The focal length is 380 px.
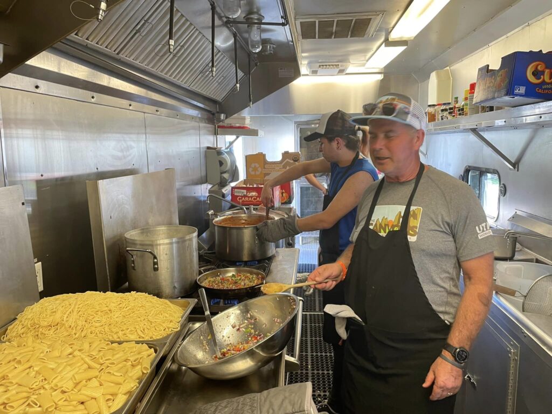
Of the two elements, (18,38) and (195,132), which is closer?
(18,38)

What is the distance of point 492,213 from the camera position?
3.32 m

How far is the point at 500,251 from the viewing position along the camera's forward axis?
252cm

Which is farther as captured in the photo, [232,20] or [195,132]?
[195,132]

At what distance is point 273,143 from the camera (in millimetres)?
5797

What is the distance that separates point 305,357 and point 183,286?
5.81ft

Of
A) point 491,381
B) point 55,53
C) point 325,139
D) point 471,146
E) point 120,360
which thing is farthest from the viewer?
point 471,146

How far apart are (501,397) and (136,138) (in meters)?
2.53

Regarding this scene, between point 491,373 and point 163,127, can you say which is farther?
point 163,127

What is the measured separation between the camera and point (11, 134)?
4.74 ft

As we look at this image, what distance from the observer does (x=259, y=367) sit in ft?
4.32

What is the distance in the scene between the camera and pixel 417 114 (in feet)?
5.25

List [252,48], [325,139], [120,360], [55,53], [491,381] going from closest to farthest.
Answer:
1. [120,360]
2. [55,53]
3. [491,381]
4. [325,139]
5. [252,48]

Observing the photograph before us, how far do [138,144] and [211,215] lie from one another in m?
1.01

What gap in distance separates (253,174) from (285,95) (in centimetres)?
156

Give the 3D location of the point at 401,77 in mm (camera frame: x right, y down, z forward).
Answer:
(1690, -1733, 5086)

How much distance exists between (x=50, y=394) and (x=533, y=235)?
2.49m

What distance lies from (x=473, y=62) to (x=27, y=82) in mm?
3683

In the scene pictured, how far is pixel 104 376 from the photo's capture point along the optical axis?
3.40 ft

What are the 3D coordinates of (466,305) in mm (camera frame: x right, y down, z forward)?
(721, 373, 1438)

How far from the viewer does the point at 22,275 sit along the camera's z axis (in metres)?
1.40

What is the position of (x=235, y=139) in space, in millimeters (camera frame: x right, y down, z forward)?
(-542, -905, 5109)

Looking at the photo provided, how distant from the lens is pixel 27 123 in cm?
152
